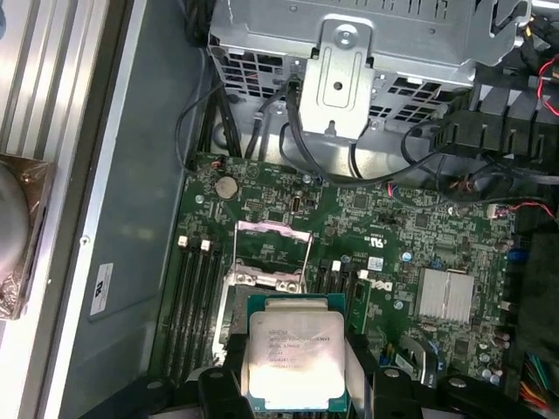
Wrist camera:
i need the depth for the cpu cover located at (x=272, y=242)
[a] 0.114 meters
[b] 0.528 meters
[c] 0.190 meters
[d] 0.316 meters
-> [d] 0.316 meters
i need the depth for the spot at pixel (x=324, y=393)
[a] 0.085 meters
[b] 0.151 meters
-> [b] 0.151 meters
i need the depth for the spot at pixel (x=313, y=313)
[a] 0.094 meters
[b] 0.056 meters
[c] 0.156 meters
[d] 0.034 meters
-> [c] 0.156 meters
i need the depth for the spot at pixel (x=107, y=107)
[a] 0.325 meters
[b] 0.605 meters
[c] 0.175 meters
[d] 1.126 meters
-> [c] 0.175 meters
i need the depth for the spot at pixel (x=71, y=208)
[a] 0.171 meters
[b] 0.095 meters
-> [a] 0.171 meters
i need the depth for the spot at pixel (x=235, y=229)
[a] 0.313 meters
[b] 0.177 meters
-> [a] 0.313 meters
